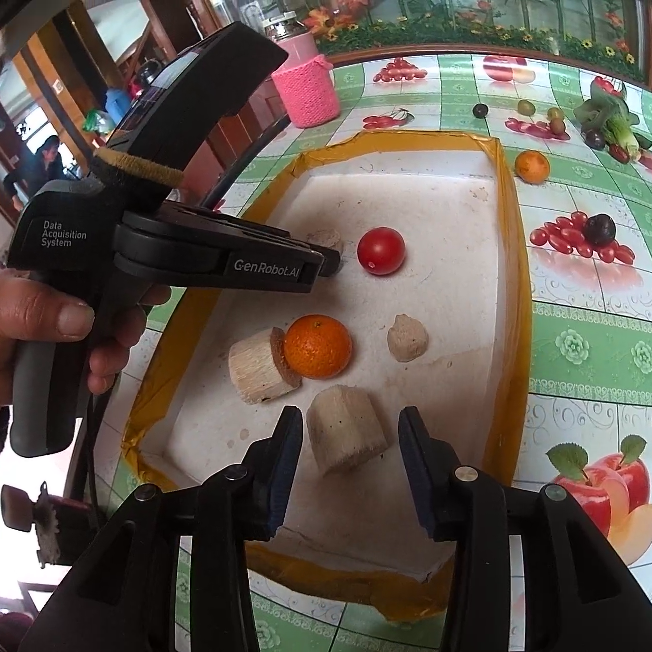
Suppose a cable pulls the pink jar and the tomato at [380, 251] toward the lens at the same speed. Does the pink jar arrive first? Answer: no
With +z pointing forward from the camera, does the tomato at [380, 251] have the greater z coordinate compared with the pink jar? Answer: no
